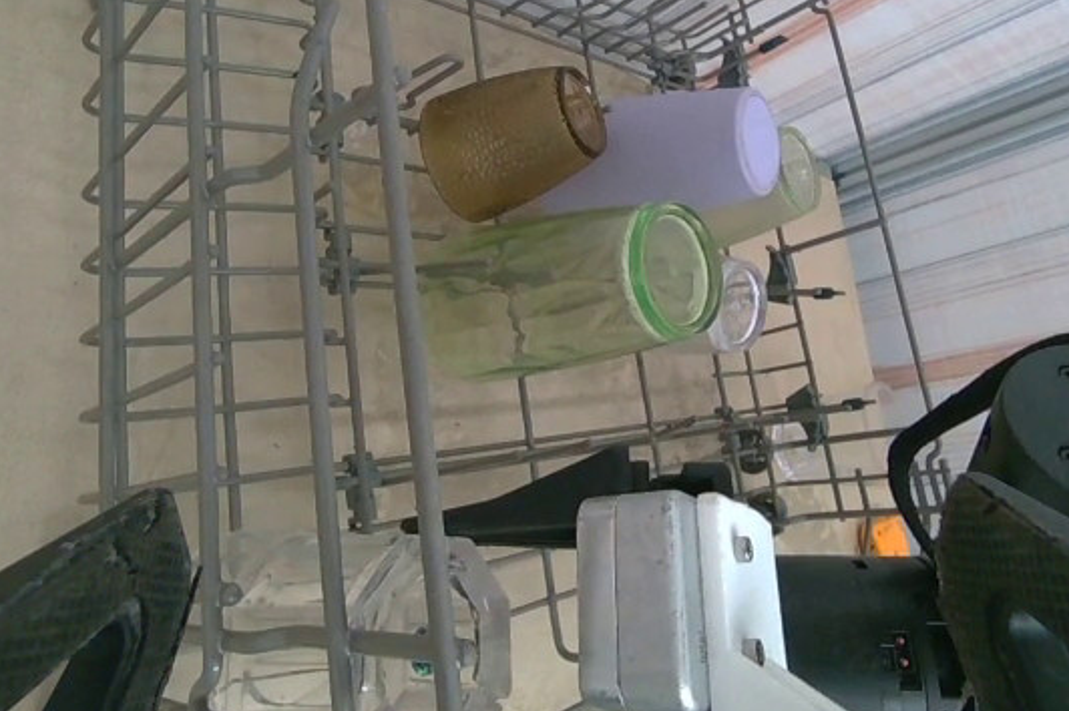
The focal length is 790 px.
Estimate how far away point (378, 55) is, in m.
0.169
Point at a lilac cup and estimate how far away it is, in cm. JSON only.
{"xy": [662, 155], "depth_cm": 43.1}
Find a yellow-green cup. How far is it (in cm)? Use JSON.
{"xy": [557, 290], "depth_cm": 34.2}
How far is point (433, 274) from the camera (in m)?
0.405
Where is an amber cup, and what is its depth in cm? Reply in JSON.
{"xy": [515, 139], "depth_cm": 39.0}
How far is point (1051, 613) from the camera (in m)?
0.074
